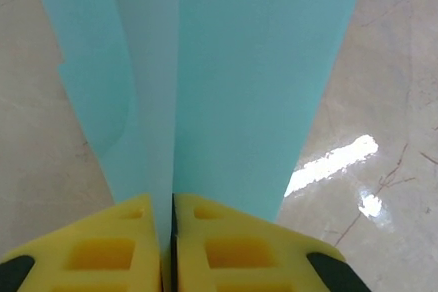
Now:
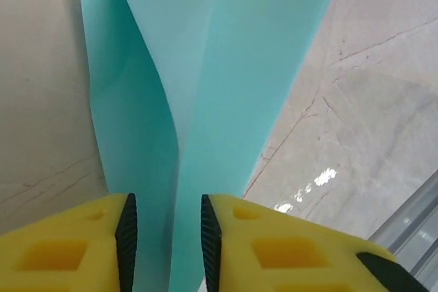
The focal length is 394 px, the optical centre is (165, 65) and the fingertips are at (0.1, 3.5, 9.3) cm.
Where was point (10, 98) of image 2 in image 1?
out of view
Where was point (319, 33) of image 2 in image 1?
[386, 67]
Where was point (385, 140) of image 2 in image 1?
out of view
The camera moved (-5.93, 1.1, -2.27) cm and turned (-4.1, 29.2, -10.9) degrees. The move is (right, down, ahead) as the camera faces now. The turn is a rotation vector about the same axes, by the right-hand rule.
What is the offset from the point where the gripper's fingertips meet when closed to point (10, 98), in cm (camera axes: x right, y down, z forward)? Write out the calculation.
Match in image 1: out of view, so can't triangulate
Depth ≈ 8.7 cm
Right of the camera = (x − centre x) × depth ÷ focal length = (10 − 165) × 8.7 ÷ 394 = -3.4 cm
Down from the camera = (y − centre y) × depth ÷ focal length = (98 − 65) × 8.7 ÷ 394 = 0.7 cm
Offset = (right, down, depth) − fingertips = (-3.4, 0.7, 8.7) − (0.1, 3.5, 9.3) = (-3.5, -2.8, -0.6) cm
Between the fingers? no
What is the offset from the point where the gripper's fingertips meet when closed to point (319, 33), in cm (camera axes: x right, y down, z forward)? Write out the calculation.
Match in image 1: (386, 67)
Lens distortion: small
Corrected for the turn = (386, 67) rotated by (4.1, -29.2, 10.9) degrees = (165, 59)
Parallax in x = 165 − 319 = -154 px
Pixels from centre = 165 − 165 = 0 px
Depth = (focal length × move right − pixels from centre × move ahead) ÷ parallax = (394 × (-5.93) − 0 × (-2.27)) ÷ (-154) = (-2336.42 − 0) ÷ (-154) = -2336.42 ÷ (-154) = 15.2 cm
Right of the camera = (x − centre x) × depth ÷ focal length = (319 − 165) × 15.2 ÷ 394 = 5.9 cm
Down from the camera = (y − centre y) × depth ÷ focal length = (33 − 65) × 15.2 ÷ 394 = -1.2 cm
Offset = (right, down, depth) − fingertips = (5.9, -1.2, 15.2) − (0.1, 3.5, 9.3) = (5.8, -4.7, 5.9) cm
Between the fingers? no
